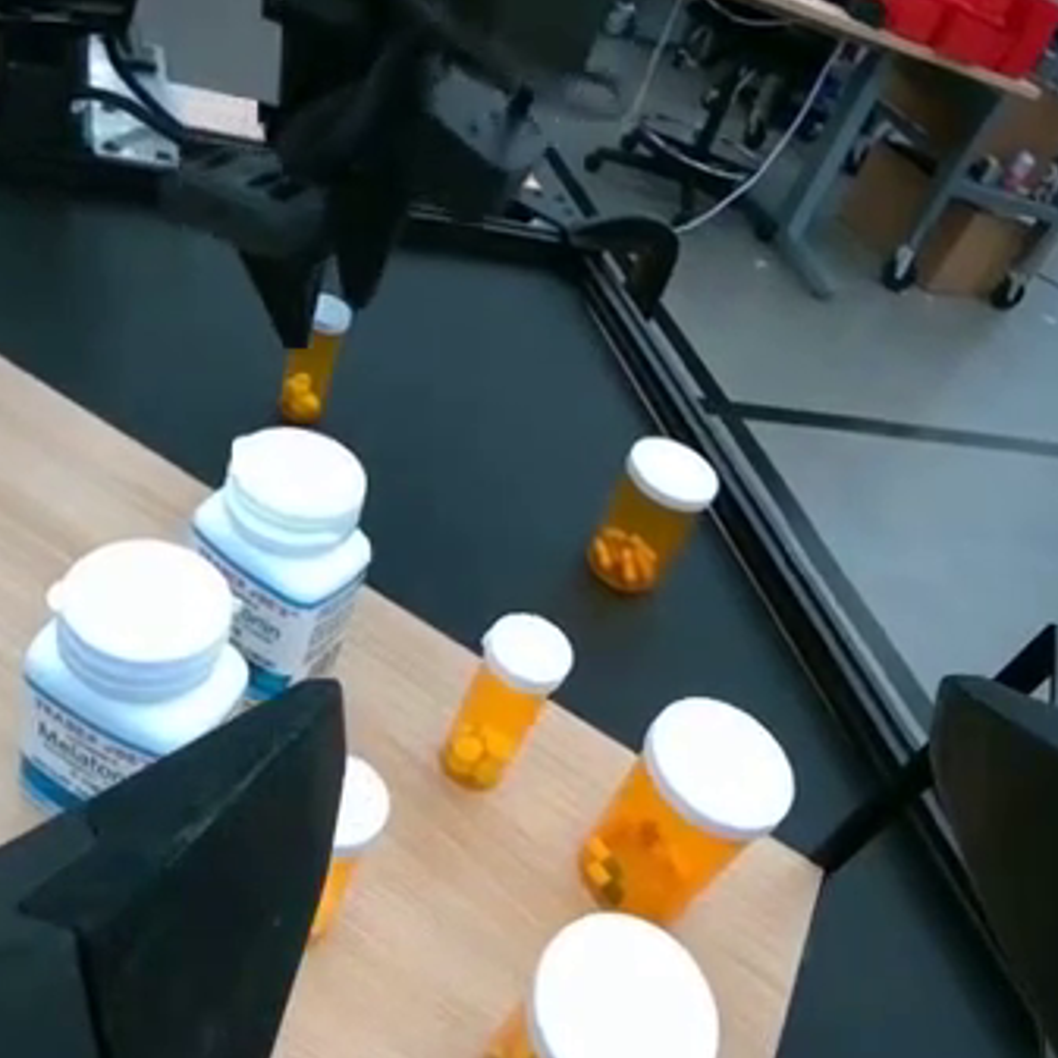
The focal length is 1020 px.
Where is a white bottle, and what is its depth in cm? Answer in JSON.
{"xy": [133, 663], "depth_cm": 23.3}
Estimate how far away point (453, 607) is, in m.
0.46
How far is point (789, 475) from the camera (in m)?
2.38
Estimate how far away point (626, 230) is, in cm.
75.3
